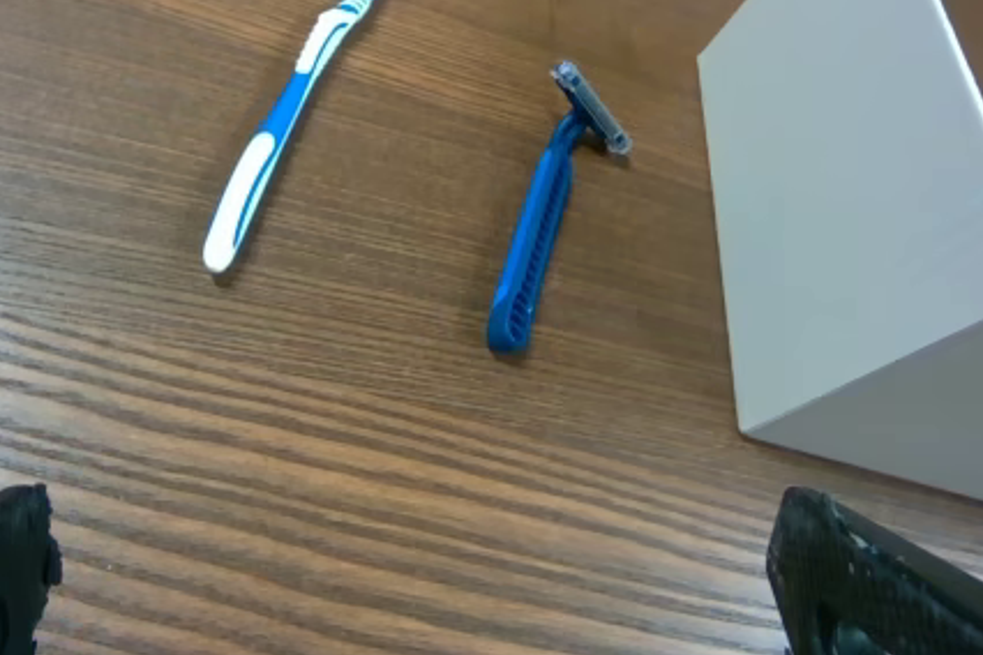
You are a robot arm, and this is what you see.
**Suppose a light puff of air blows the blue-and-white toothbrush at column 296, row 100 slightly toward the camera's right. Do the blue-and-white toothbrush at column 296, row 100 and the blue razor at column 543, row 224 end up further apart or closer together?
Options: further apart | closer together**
closer together

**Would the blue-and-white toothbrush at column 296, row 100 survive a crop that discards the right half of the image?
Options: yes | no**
yes

